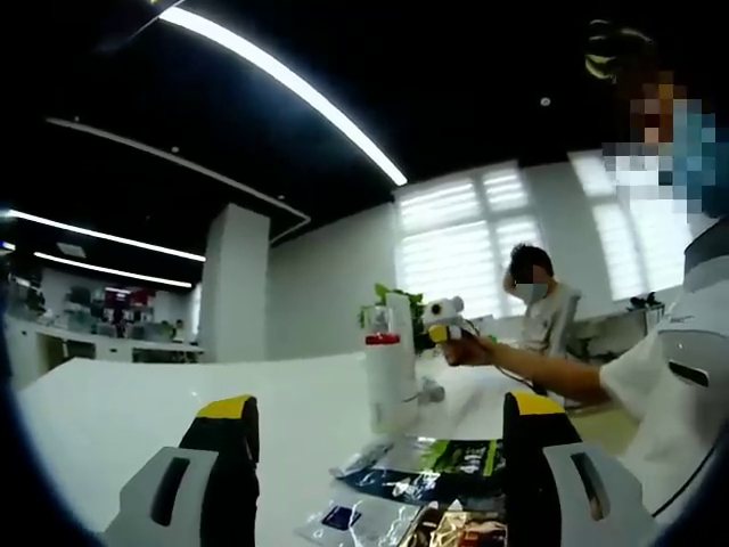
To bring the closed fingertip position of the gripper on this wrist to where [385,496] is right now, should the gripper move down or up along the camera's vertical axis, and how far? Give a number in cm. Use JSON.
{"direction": "down", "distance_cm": 10.8}

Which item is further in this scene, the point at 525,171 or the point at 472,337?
the point at 525,171

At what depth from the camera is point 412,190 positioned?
115.13 inches

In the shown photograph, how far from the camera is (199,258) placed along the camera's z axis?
12.957ft

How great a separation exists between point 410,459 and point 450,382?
1.222 ft

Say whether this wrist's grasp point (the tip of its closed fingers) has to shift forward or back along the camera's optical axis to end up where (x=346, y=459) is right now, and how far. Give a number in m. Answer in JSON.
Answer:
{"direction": "forward", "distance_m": 0.076}

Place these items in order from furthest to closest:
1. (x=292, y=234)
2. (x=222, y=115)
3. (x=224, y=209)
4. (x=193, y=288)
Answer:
(x=193, y=288) > (x=292, y=234) > (x=224, y=209) > (x=222, y=115)

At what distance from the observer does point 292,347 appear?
347.2 cm

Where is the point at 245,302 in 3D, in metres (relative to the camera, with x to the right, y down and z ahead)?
(-1.615, 0.180, 2.670)

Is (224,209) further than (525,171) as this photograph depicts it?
Yes

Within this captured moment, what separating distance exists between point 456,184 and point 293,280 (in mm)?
2778

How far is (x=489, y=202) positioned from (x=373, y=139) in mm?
1477

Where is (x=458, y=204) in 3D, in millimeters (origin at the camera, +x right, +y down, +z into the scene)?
(972, -987, 2631)

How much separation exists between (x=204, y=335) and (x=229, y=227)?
140.6 centimetres

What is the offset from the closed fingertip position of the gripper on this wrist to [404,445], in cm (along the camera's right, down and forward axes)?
(3.4, 12.4, 10.3)

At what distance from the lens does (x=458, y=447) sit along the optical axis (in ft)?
0.661

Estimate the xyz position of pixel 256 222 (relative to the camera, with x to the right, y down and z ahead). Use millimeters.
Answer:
(-1653, -900, 2967)

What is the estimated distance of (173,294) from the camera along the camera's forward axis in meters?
4.306

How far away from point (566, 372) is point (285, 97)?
258.0 centimetres

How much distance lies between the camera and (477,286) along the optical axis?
7.834 feet

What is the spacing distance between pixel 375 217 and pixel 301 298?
5.290ft

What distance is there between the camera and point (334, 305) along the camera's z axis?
3.184 meters

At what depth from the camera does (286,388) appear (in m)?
0.538

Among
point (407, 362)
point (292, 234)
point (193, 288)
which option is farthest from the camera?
point (193, 288)

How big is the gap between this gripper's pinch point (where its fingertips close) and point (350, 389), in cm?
45.8

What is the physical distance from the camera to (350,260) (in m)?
3.187

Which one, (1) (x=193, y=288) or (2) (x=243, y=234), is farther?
(1) (x=193, y=288)
